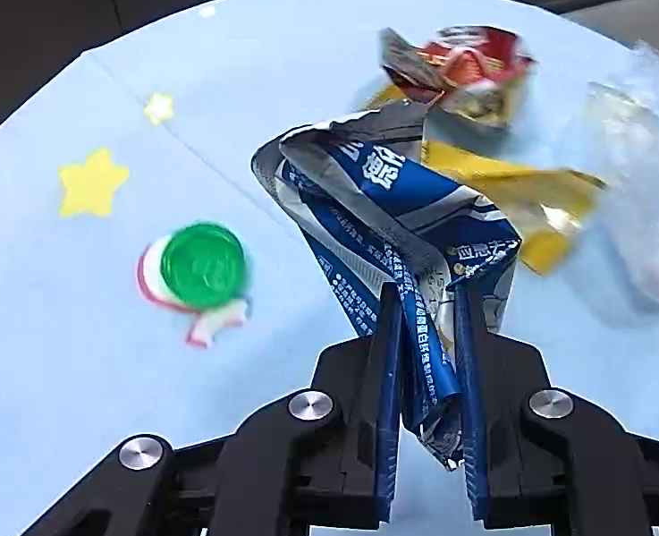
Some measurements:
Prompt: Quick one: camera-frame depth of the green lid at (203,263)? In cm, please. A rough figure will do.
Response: About 24 cm

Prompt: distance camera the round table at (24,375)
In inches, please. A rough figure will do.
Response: About 8 in

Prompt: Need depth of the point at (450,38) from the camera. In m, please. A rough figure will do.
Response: About 0.25 m

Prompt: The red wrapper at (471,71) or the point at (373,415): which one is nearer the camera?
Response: The point at (373,415)

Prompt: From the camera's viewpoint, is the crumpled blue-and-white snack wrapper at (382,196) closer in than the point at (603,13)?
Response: Yes

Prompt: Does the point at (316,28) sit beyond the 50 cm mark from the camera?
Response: No

